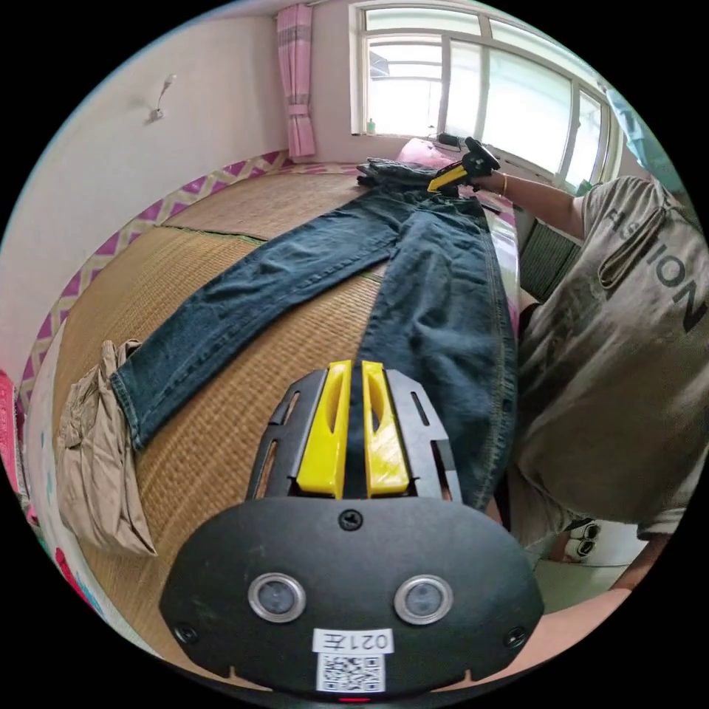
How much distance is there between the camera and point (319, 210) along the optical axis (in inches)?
31.52

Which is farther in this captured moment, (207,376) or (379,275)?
(379,275)

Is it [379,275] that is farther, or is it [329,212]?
[329,212]

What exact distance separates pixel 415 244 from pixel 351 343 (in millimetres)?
389

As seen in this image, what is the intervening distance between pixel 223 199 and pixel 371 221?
1499 millimetres

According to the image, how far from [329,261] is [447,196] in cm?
92.1

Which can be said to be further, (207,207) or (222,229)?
(207,207)

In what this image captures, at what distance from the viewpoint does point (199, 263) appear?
23.55 inches

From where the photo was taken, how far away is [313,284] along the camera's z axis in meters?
0.47

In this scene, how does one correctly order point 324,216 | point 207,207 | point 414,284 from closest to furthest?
point 414,284 → point 324,216 → point 207,207

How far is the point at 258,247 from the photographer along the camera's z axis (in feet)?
1.89

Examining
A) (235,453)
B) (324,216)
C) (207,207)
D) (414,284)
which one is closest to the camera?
(235,453)

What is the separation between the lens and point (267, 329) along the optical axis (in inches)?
16.55

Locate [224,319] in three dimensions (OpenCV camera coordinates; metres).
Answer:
(-0.303, -0.094, 0.418)

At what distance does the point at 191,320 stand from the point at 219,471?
1.197 feet

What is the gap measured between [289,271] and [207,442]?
1.427 feet

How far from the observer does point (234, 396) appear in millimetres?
345

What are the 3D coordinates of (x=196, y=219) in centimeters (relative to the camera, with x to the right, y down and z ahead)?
(-110.8, -97.5, 97.5)

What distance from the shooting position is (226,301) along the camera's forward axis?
1.474 ft

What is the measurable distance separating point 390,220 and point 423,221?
12.5 centimetres

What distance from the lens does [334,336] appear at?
41.0cm

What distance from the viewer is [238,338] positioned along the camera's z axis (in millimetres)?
394

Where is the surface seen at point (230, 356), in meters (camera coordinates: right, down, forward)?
(-0.255, -0.008, 0.379)
